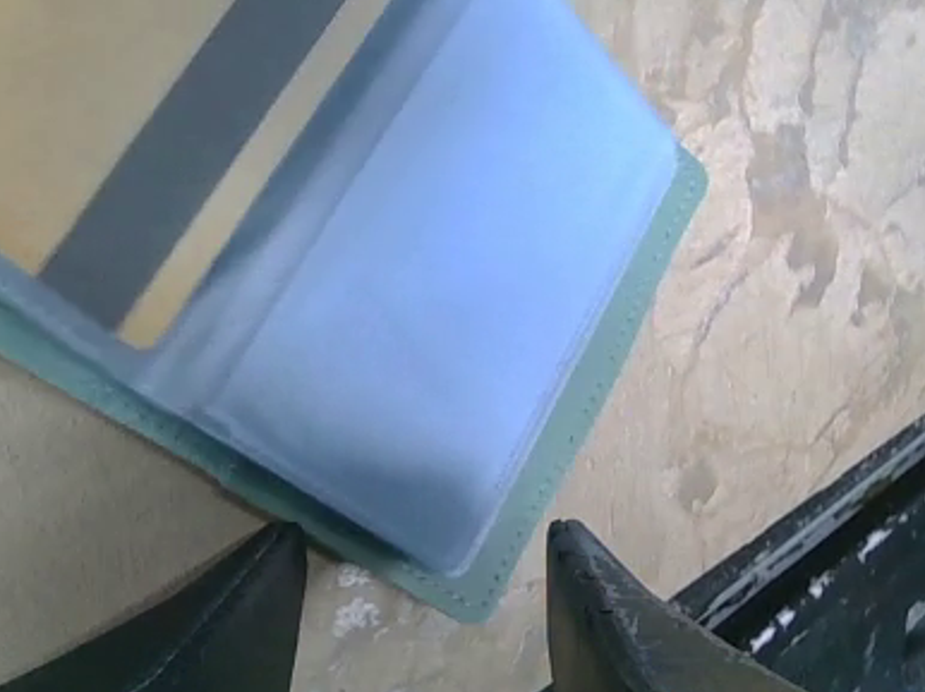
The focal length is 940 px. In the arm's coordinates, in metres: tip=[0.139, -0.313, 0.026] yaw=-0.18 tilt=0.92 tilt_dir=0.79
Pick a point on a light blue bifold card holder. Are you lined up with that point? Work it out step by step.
Light blue bifold card holder: pixel (434, 334)
Going straight down, the gripper lands at: (401, 535)
Error right in the image ~ 0.005 m
Error up in the image ~ 0.033 m
Image right, in the arm's axes = (cos(yaw), sin(yaw)) = (cos(-0.18), sin(-0.18)) = (0.984, -0.179)
Image up, in the arm's axes = (-sin(yaw), cos(yaw)) = (0.179, 0.984)
Move = error right * image right + error up * image up = 0.005 * (0.984, -0.179) + 0.033 * (0.179, 0.984) = (0.011, 0.032) m
New position = tip + move = (0.139, -0.313) + (0.011, 0.032) = (0.150, -0.281) m
Distance to move = sqrt(0.011**2 + 0.032**2) = 0.034 m
Lined up (within 0.02 m)? 0.034 >= 0.02, so no
